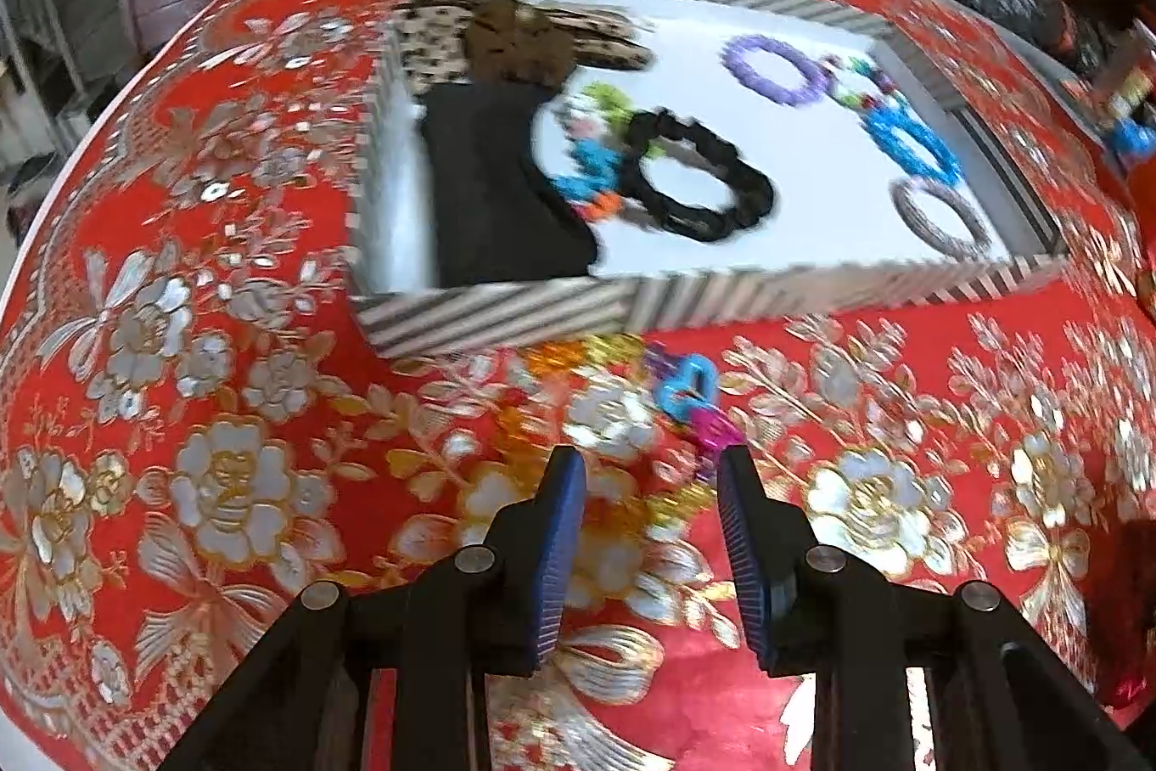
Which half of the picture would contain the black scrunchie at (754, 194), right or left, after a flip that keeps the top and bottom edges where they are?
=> left
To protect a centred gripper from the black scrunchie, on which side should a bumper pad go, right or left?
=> right
